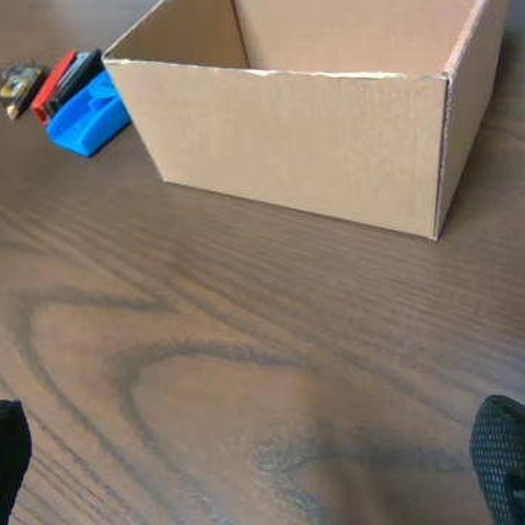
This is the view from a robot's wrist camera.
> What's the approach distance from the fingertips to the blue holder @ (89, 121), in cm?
32.9cm
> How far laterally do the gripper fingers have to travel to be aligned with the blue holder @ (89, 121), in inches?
left 5.1in
